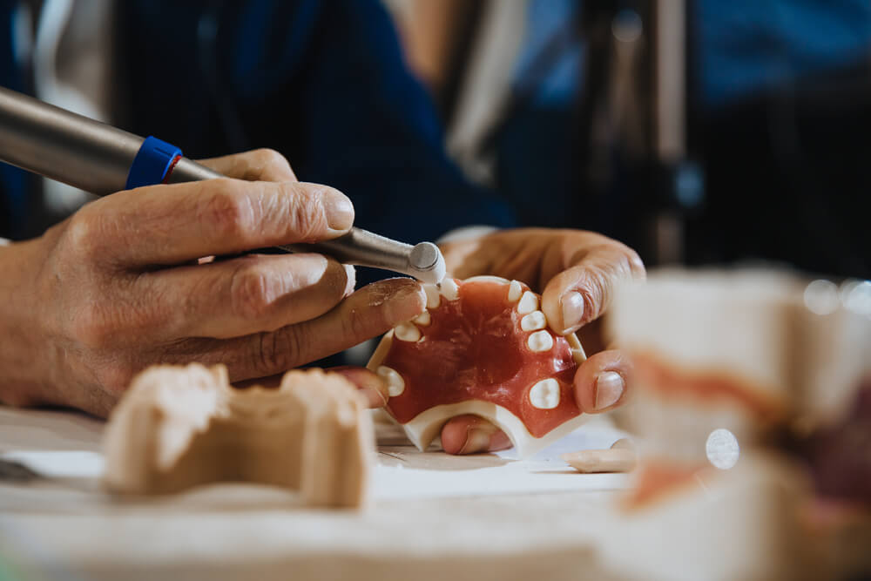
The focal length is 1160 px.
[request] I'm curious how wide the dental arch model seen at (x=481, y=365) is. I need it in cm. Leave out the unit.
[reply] 6.1
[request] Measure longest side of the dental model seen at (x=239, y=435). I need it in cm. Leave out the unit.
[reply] 6.3
